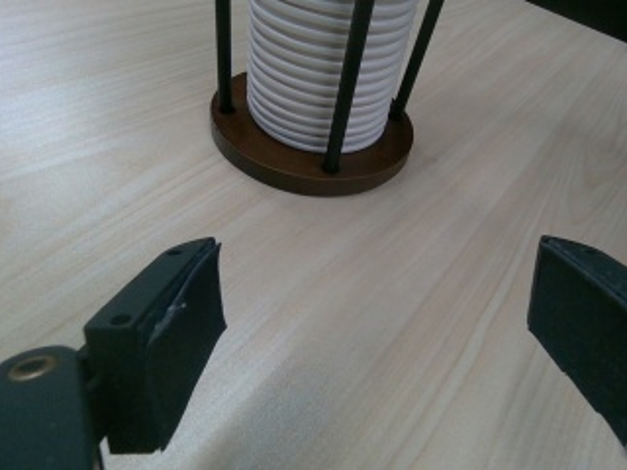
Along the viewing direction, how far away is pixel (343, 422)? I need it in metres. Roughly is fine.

0.13 m

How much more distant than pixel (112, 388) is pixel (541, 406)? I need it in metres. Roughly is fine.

0.08 m

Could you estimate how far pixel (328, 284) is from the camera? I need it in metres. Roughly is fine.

0.17 m

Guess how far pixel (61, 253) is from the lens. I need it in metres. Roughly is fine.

0.16 m

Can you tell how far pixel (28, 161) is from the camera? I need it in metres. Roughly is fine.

0.19 m

